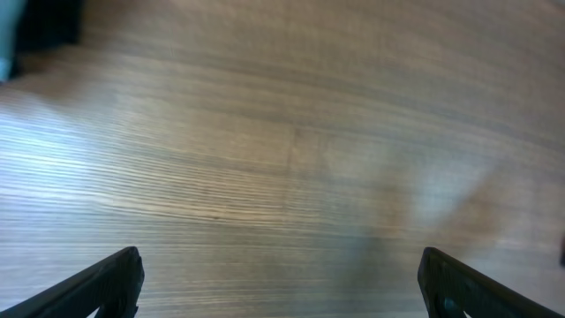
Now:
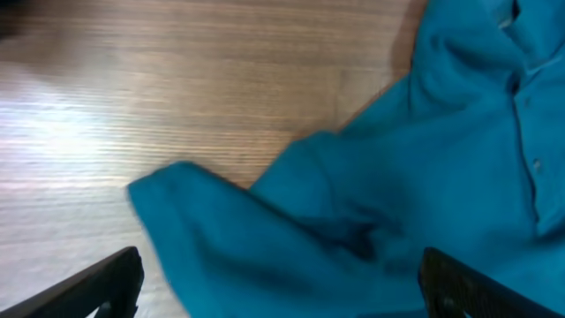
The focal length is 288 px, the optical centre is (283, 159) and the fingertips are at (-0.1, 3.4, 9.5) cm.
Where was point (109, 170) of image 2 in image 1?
[92, 186]
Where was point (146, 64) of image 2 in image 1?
[139, 106]
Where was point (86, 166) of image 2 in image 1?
[73, 181]
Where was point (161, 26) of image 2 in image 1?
[157, 79]
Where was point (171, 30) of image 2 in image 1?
[164, 83]
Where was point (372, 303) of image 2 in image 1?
out of view
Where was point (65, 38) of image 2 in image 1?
[79, 79]
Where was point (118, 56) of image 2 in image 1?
[118, 98]
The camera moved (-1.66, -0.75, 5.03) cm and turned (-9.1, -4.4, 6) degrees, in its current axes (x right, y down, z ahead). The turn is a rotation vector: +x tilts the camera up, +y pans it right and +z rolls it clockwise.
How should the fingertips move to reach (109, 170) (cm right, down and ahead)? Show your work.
Match in image 1: (92, 186)
Lens distortion: small
Corrected for the turn = (92, 186) rotated by (9.1, 4.4, -6) degrees = (125, 158)
Disparity in x = 125 - 109 = 16 px
Pixels from centre = 125 - 283 = -158 px
Depth = (focal length * move right - pixels from centre * move ahead) / disparity = (288 * (-1.66) - (-158) * 5.03) / 16 = (-478.08 - (-794.74)) / 16 = 316.66 / 16 = 19.8 cm
Right of the camera = (x - centre x) * depth / focal length = (109 - 283) * 19.8 / 288 = -12.0 cm
Down from the camera = (y - centre y) * depth / focal length = (170 - 159) * 19.8 / 288 = 0.8 cm
Offset = (right, down, depth) - fingertips = (-12.0, 0.8, 19.8) - (-0.1, 3.4, 9.5) = (-11.9, -2.6, 10.3) cm
Between the fingers? no
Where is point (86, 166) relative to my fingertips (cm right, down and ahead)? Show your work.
Match in image 1: (73, 181)
Lens distortion: small
Corrected for the turn = (73, 181) rotated by (9.1, 4.4, -6) degrees = (107, 155)
Disparity in x = 107 - 86 = 21 px
Pixels from centre = 107 - 283 = -176 px
Depth = (focal length * move right - pixels from centre * move ahead) / disparity = (288 * (-1.66) - (-176) * 5.03) / 21 = (-478.08 - (-885.28)) / 21 = 407.2 / 21 = 19.4 cm
Right of the camera = (x - centre x) * depth / focal length = (86 - 283) * 19.4 / 288 = -13.3 cm
Down from the camera = (y - centre y) * depth / focal length = (166 - 159) * 19.4 / 288 = 0.5 cm
Offset = (right, down, depth) - fingertips = (-13.3, 0.5, 19.4) - (-0.1, 3.4, 9.5) = (-13.2, -2.9, 9.9) cm
Between the fingers? no
